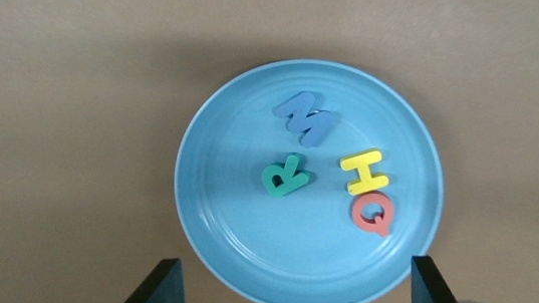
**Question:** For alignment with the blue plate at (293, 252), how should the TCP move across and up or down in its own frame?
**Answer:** left 12 millimetres; down 64 millimetres

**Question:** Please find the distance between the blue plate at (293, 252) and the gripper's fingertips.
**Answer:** around 158 millimetres

